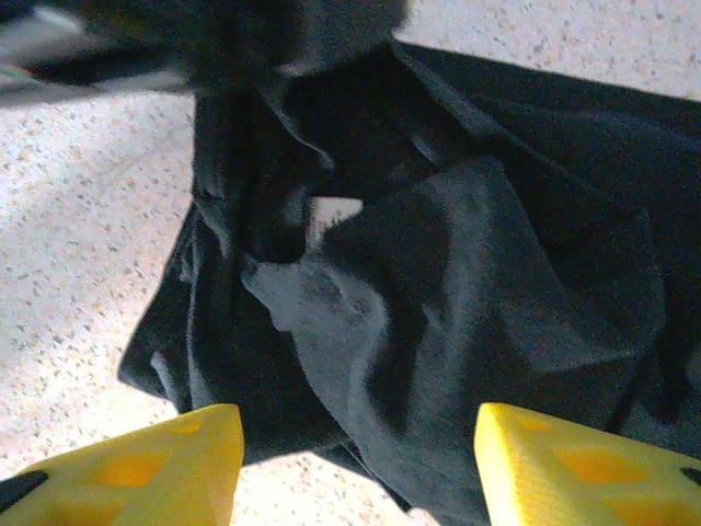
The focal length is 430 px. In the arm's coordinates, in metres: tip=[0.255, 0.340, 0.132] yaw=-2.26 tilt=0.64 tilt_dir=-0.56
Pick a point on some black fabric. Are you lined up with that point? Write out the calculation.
Black fabric: pixel (515, 265)
Going straight down, the gripper lands at: (371, 399)
Gap right in the picture ≈ 0.044 m
Gap up in the picture ≈ 0.040 m
Picture right, in the arm's axes = (cos(yaw), sin(yaw)) = (cos(-2.26), sin(-2.26)) = (-0.636, -0.772)
Picture up, in the arm's axes = (-sin(yaw), cos(yaw)) = (0.772, -0.636)
Move = gap right × picture right + gap up × picture up = 0.044 × (-0.636, -0.772) + 0.040 × (0.772, -0.636) = (0.003, -0.059) m
New position = tip + move = (0.255, 0.340) + (0.003, -0.059) = (0.258, 0.281) m
Length of the move = √(0.003² + (-0.059)²) = 0.059 m
Lined up (within 0.02 m)? 0.059 ≥ 0.02, so no
